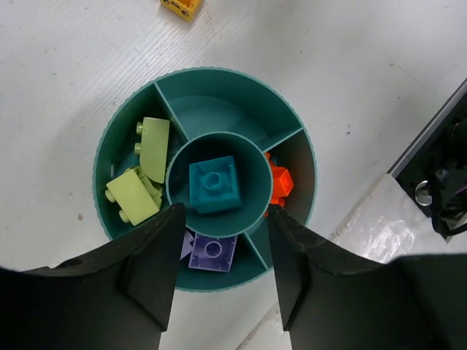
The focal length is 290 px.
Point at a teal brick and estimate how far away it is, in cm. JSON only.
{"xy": [214, 184], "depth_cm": 17.9}
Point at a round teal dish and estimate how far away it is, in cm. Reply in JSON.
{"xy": [211, 102], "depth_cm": 25.0}
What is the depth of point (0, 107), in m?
0.237
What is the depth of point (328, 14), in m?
0.301
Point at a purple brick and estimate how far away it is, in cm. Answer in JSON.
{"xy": [212, 252], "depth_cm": 21.3}
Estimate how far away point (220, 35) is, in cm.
27.5
